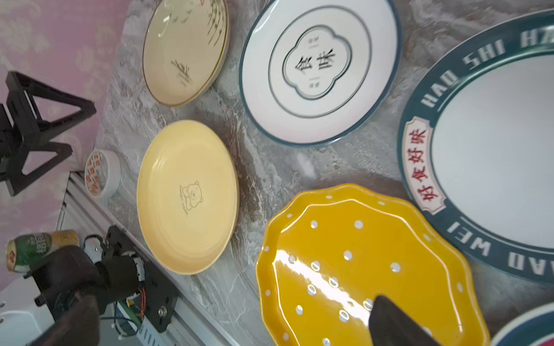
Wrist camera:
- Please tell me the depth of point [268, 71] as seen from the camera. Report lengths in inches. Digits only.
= 13.8
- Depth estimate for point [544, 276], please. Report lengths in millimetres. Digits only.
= 234
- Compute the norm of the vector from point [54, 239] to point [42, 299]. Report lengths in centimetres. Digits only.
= 24.9
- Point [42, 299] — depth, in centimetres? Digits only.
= 31.7
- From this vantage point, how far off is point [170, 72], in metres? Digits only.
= 0.434
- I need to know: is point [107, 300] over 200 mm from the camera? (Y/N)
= Y.
